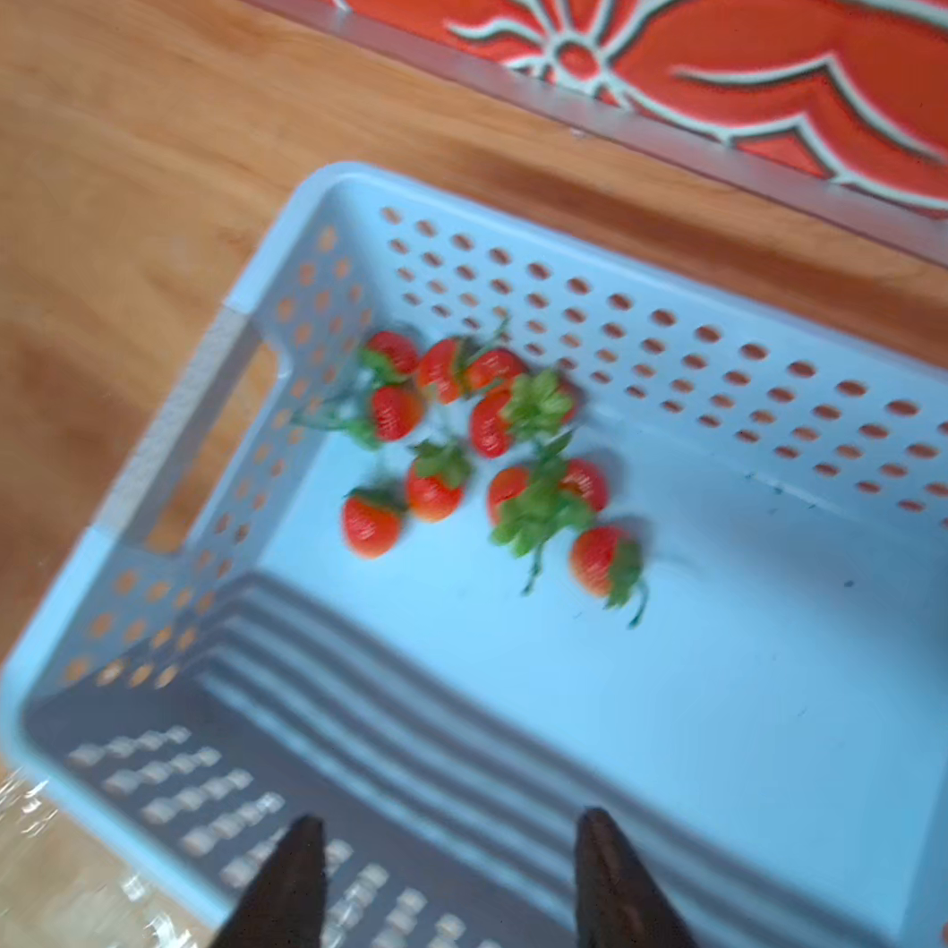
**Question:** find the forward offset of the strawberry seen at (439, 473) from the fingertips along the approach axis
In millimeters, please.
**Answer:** About 178 millimeters, forward only.

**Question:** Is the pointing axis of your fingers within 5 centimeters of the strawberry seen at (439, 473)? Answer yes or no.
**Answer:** yes

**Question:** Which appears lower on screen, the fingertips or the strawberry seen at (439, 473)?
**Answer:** The fingertips are lower in the image.

